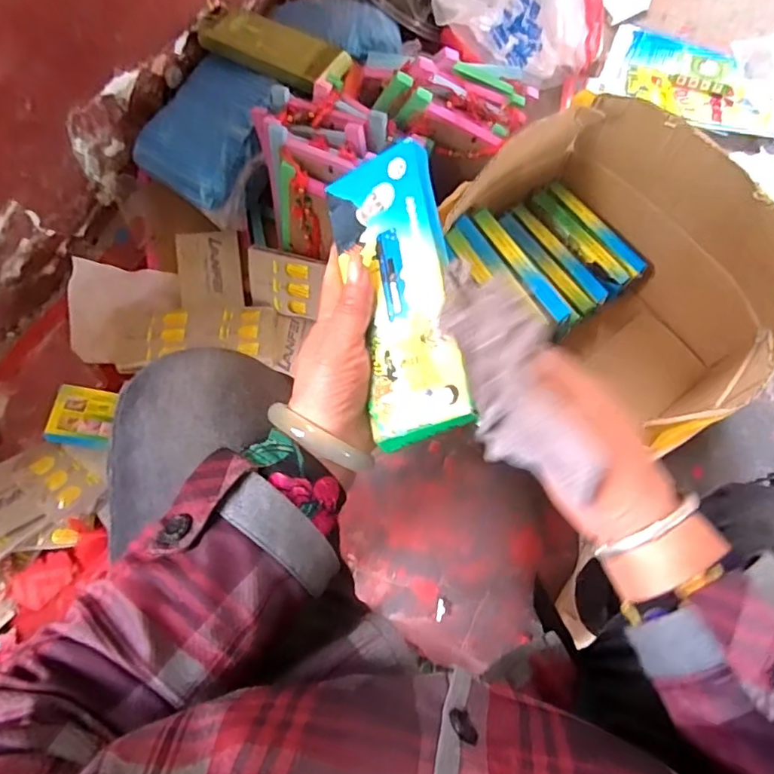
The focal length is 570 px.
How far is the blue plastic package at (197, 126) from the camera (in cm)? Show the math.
Edge pixels: (246, 68), (175, 193)
Actual span ≈ 19.8 cm
Span in the image = √((246 - 175)² + (193 - 68)²) = 144 px
Distance = focal length × actual span / span in the image = 570 × 19.8 / 144 = 78.4 cm
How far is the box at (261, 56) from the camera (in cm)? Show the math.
Edge pixels: (205, 18), (325, 72)
Actual span ≈ 18.2 cm
Span in the image = √((325 - 205)² + (72 - 18)²) = 132 px
Distance = focal length × actual span / span in the image = 570 × 18.2 / 132 = 78.6 cm
